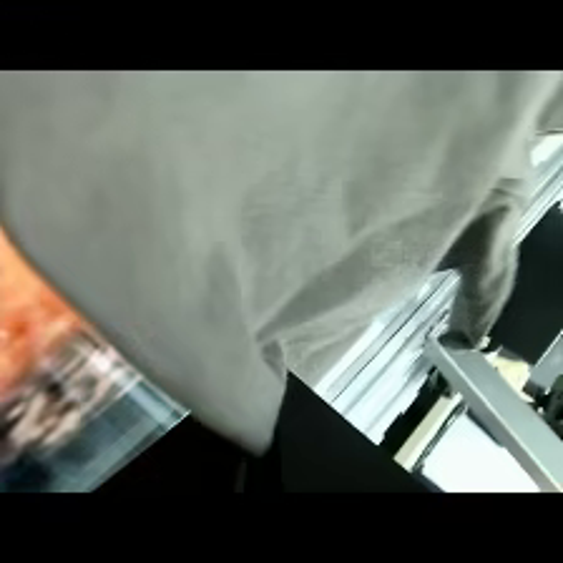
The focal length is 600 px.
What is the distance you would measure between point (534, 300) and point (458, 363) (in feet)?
0.513

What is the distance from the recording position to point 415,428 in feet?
2.628

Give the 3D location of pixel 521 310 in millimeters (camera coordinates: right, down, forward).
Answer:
(239, 18, 557)

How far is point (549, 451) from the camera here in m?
0.401

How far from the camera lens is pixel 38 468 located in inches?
7.59

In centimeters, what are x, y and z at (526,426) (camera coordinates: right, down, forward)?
(18.1, 9.3, 41.4)

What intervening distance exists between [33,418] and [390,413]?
430 mm

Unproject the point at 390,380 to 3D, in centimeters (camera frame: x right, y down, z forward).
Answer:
(10.3, 7.2, 48.4)

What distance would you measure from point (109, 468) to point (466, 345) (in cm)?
30.2

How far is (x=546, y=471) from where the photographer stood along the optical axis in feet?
1.278

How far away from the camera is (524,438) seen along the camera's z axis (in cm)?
40.6

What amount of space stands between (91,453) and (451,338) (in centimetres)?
30.9

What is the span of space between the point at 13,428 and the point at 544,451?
0.351 m

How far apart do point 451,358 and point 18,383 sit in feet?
1.119

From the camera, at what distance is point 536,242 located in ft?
1.741

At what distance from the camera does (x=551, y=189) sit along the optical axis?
1.810 ft

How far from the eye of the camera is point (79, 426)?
197mm

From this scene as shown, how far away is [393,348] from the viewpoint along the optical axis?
0.440 metres
